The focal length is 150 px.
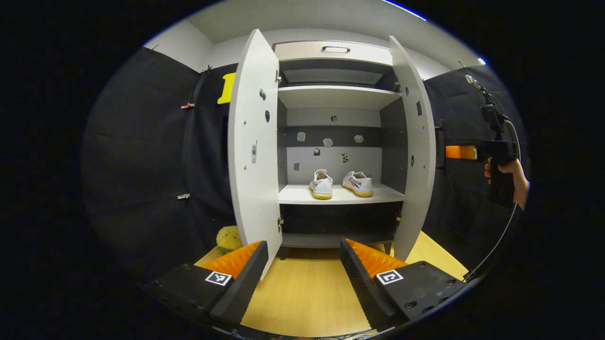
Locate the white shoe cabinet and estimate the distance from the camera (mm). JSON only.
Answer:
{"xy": [338, 97], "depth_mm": 551}

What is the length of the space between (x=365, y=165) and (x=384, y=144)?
0.506ft

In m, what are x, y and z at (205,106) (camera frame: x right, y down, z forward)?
(-0.695, -0.535, 0.826)

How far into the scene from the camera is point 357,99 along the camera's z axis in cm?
56.4

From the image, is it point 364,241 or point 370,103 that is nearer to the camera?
point 364,241

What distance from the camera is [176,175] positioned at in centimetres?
71.1

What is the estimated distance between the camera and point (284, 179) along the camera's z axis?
69.6 cm

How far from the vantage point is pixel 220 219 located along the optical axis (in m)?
0.879

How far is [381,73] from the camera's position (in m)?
0.487

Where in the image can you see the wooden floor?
[306, 288]

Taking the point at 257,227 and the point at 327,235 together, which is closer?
the point at 257,227

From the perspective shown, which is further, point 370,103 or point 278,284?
point 370,103

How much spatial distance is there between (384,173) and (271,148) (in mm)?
558

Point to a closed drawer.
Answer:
[333, 49]

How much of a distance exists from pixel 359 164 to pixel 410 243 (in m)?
0.502

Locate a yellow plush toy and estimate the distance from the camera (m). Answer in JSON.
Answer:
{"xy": [229, 238], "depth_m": 0.551}

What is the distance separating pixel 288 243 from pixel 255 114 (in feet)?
1.594

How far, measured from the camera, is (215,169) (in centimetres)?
85.3

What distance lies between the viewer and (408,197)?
0.419m

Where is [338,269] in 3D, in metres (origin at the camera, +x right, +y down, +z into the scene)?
(0.139, 0.429, 0.455)

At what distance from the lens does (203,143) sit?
2.777ft
